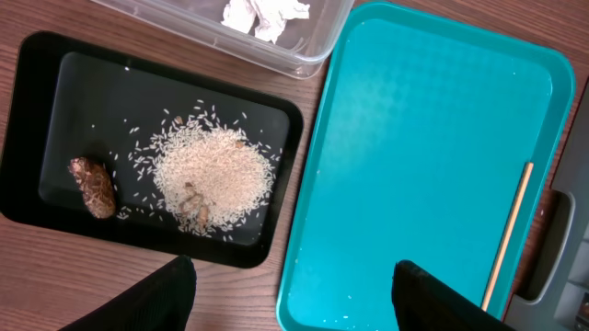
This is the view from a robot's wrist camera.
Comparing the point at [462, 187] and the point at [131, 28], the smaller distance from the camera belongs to the point at [131, 28].
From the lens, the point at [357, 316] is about 39 centimetres away.
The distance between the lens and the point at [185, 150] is 33 centimetres.
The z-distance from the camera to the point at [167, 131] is 33 centimetres.
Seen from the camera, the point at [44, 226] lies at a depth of 31 centimetres.
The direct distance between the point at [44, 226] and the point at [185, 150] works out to 17 centimetres.
